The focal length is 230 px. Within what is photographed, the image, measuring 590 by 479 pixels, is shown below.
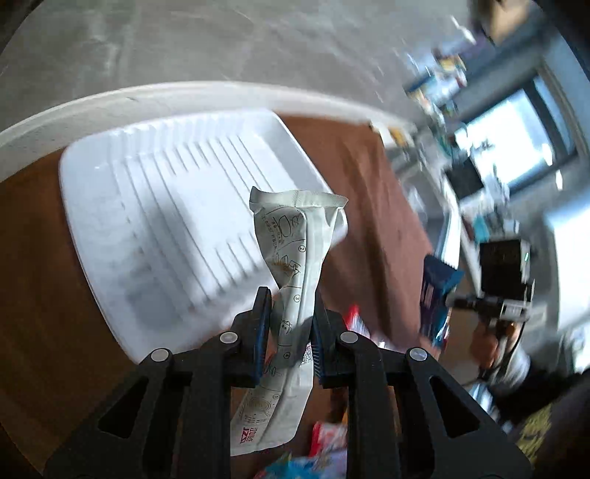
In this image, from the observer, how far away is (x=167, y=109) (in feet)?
0.630

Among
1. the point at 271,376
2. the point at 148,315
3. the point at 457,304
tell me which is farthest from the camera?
the point at 457,304

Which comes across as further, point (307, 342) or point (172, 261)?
point (172, 261)

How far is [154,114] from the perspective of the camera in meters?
0.185

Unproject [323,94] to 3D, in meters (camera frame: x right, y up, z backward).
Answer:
(0.059, 0.260, -0.354)

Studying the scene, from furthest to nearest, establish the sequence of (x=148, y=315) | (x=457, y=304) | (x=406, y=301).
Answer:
(x=406, y=301) → (x=457, y=304) → (x=148, y=315)

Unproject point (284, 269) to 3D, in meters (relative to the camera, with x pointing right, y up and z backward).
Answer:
(-0.003, -0.015, -0.101)

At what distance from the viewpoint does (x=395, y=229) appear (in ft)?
1.435

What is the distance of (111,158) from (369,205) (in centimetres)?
40.0

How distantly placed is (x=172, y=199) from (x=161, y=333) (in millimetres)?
126

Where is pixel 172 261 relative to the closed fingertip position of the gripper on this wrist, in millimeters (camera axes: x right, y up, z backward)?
(-109, 12, -57)

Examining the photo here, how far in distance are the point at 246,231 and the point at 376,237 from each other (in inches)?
9.33

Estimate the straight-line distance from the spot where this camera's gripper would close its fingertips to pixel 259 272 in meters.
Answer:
0.118

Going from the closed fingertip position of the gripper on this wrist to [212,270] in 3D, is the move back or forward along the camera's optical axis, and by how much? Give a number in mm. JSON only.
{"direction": "forward", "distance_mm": 80}

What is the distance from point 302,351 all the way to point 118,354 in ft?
0.477

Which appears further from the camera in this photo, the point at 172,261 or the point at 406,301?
the point at 406,301

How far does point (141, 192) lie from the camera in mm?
179

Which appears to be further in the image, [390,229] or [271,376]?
[390,229]

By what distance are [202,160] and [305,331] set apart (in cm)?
21.4

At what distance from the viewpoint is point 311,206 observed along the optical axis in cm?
10.1

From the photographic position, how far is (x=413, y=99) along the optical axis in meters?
0.629

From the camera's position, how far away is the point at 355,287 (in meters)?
0.303

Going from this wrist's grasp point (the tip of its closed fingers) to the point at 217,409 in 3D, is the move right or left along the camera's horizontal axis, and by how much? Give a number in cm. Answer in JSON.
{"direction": "left", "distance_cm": 1.8}

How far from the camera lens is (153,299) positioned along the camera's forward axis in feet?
0.534

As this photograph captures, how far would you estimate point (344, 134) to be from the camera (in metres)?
0.444

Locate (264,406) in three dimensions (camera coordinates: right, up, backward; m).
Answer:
(-0.012, -0.072, -0.076)

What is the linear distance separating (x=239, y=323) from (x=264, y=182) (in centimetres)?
22.4
